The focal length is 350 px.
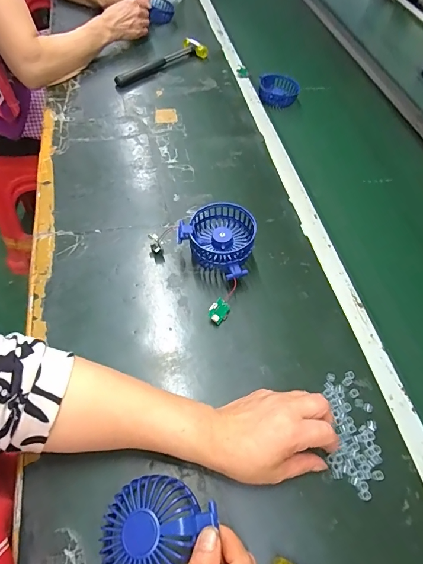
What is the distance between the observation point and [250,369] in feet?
1.396

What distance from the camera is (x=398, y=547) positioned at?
1.101ft

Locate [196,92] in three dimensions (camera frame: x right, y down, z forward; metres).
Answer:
(-0.032, -0.396, 0.738)

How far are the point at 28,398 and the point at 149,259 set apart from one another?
0.255m

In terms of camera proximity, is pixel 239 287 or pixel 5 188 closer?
pixel 239 287

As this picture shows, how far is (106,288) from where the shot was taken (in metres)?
0.469

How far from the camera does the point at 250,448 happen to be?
12.83 inches

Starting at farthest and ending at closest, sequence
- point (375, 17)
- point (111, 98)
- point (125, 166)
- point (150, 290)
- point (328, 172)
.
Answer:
1. point (375, 17)
2. point (328, 172)
3. point (111, 98)
4. point (125, 166)
5. point (150, 290)

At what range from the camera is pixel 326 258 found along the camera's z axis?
525 mm

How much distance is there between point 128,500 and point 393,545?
0.254 metres

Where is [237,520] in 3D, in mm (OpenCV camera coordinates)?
(25, 227, 336)

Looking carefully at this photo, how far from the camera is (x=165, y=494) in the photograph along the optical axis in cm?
31.9

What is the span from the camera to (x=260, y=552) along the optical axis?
0.322 meters

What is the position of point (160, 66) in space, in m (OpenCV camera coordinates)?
(-0.109, -0.464, 0.759)

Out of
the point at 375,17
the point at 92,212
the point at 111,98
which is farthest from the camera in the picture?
the point at 375,17

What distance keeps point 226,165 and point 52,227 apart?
1.010ft

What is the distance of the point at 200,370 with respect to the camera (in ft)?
1.383

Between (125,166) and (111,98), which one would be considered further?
(111,98)

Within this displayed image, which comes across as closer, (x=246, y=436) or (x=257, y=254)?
(x=246, y=436)

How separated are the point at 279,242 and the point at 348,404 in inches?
9.60

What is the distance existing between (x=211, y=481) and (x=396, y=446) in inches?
8.02

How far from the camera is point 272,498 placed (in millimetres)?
349

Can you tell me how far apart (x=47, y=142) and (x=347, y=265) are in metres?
0.678
